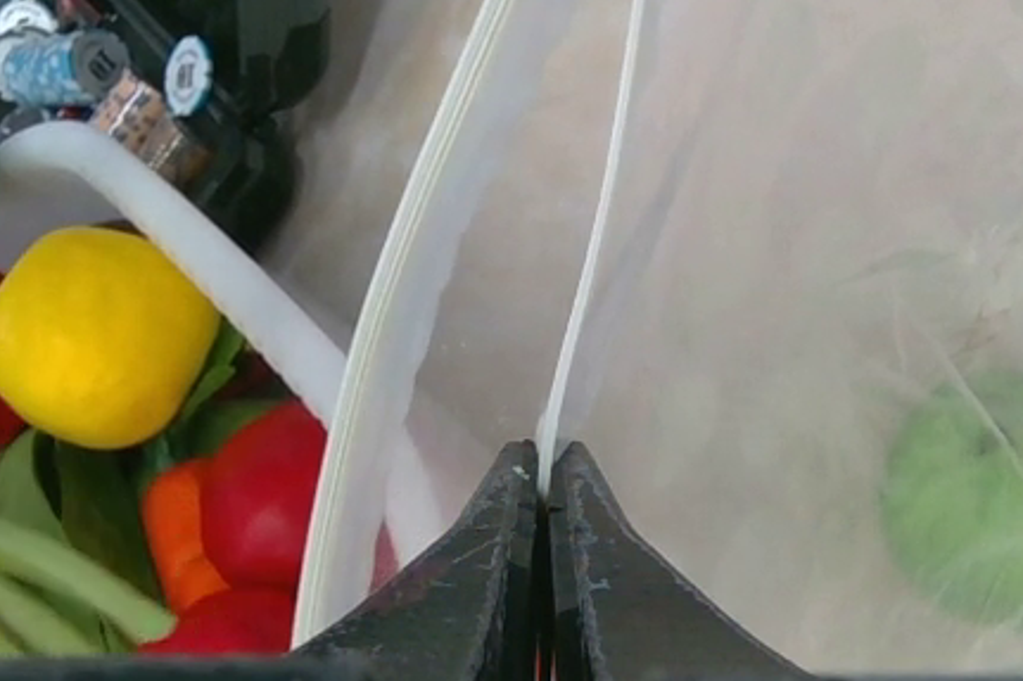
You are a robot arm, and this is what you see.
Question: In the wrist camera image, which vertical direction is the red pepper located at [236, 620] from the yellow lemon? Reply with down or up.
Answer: down

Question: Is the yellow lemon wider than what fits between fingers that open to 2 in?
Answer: yes

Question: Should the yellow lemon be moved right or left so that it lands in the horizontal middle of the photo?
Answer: right

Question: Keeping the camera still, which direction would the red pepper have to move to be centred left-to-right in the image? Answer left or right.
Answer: right

